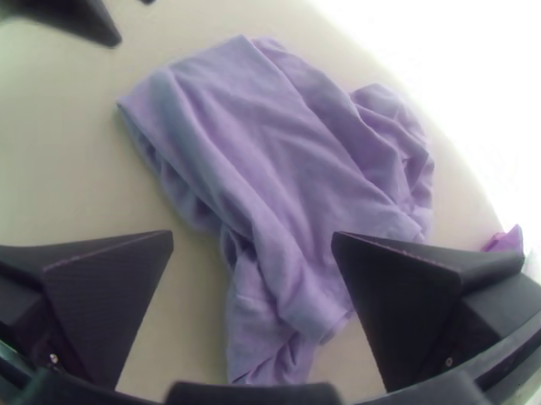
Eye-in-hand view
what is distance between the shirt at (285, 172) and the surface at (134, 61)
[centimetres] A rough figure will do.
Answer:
20 cm
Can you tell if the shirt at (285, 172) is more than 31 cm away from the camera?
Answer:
no
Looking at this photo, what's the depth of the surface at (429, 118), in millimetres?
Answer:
295 mm
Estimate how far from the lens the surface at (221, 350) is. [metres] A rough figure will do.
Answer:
0.18 m
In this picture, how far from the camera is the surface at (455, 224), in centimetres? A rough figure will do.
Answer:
26 cm
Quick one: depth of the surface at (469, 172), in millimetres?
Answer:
291 mm
